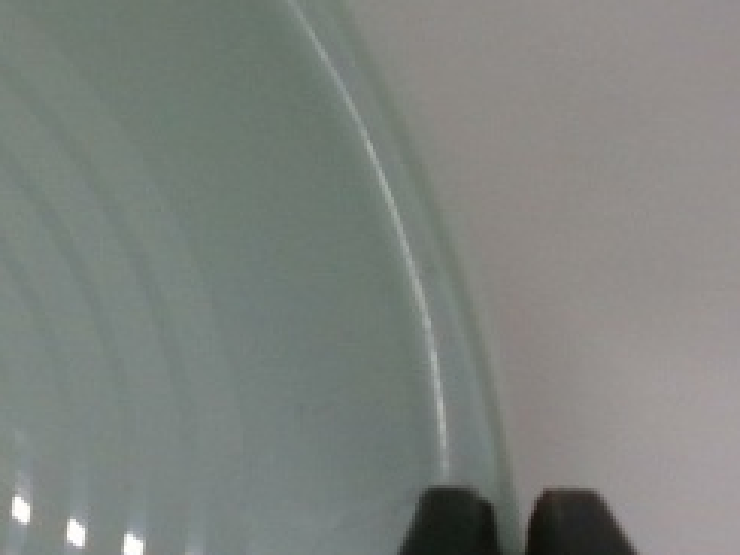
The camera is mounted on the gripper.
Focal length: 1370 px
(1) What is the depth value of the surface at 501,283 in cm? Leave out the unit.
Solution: 23.0
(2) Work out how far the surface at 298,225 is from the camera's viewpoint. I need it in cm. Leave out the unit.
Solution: 12.8
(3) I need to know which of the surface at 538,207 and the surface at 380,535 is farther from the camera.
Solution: surface at 538,207
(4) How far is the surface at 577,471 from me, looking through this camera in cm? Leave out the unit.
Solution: 22.9
